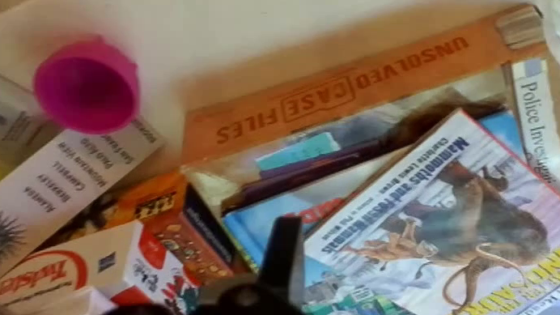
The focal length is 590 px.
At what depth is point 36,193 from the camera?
0.417 m

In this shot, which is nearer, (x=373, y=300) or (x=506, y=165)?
(x=506, y=165)

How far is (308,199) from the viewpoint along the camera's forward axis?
0.400m

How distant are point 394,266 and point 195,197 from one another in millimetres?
156

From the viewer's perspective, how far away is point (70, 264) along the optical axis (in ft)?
1.348

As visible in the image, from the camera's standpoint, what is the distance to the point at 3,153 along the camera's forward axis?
17.51 inches

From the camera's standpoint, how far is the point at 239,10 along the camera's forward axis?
375mm

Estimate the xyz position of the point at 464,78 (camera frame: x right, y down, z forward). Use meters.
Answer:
(0.111, -0.048, 0.344)

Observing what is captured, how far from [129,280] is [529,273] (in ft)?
0.968

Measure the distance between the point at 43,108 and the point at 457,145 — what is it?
25.4cm

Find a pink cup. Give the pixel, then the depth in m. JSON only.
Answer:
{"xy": [86, 86], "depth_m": 0.403}

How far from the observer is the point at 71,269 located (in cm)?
40.8

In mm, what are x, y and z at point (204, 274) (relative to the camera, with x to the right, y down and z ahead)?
(-55, 88, 455)

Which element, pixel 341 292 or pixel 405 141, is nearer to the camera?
pixel 405 141

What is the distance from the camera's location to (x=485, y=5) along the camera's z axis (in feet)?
1.212

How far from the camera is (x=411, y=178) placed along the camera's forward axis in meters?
0.379

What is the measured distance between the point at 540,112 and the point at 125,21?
10.38 inches
